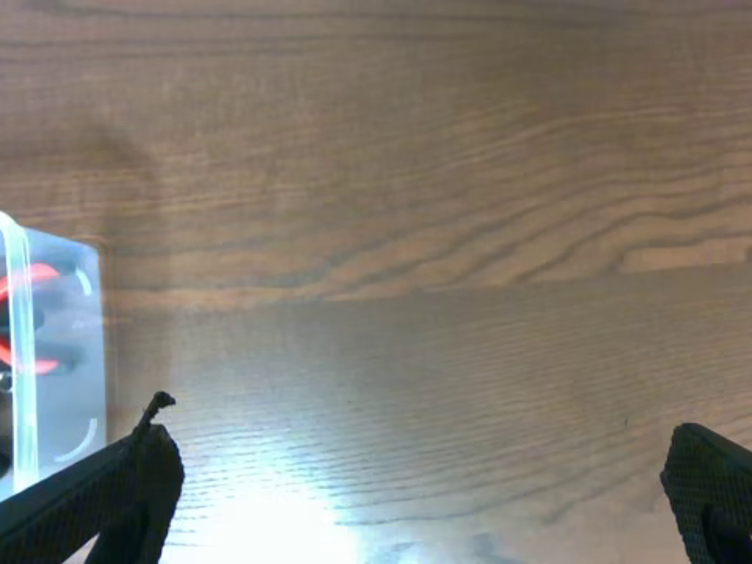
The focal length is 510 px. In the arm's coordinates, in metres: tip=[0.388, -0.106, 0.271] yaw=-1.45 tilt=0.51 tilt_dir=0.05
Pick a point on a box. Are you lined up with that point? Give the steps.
Box: at (44, 431)
Going straight down, the gripper lands at: (403, 357)
Offset right in the image ≈ -0.206 m
Offset up in the image ≈ -0.039 m
Image right, in the arm's axes = (cos(yaw), sin(yaw)) = (cos(-1.45), sin(-1.45)) = (0.121, -0.993)
Image up, in the arm's axes = (-sin(yaw), cos(yaw)) = (0.993, 0.121)
Move = offset right · image right + offset up · image up = -0.206 · (0.121, -0.993) + (-0.039) · (0.993, 0.121) = (-0.064, 0.200) m
Goal = tip + move = (0.388, -0.106) + (-0.064, 0.200) = (0.324, 0.094) m
Distance to move = √((-0.064)² + 0.200²) = 0.210 m
Lined up (within 0.02 m)? 0.210 ≥ 0.02, so no
